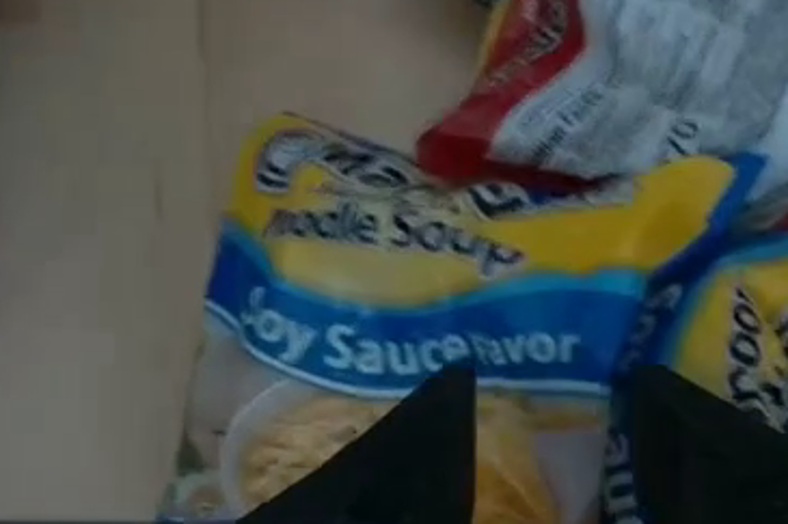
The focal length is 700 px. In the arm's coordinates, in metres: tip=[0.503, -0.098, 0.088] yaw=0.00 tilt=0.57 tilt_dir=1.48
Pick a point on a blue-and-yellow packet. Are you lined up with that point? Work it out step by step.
Blue-and-yellow packet: pixel (430, 322)
Going straight down, the gripper lands at: (557, 400)
Gap right in the image ≈ -0.022 m
Gap up in the image ≈ 0.014 m
Image right, in the arm's axes = (cos(yaw), sin(yaw)) = (cos(0.00), sin(0.00)) = (1.000, 0.000)
Image up, in the arm's axes = (-sin(yaw), cos(yaw)) = (0.000, 1.000)
Move = gap right · image right + gap up · image up = -0.022 · (1.000, 0.000) + 0.014 · (0.000, 1.000) = (-0.022, 0.014) m
New position = tip + move = (0.503, -0.098) + (-0.022, 0.014) = (0.481, -0.084) m
Distance to move = √((-0.022)² + 0.014²) = 0.026 m
Lined up (within 0.02 m)? 0.026 ≥ 0.02, so no
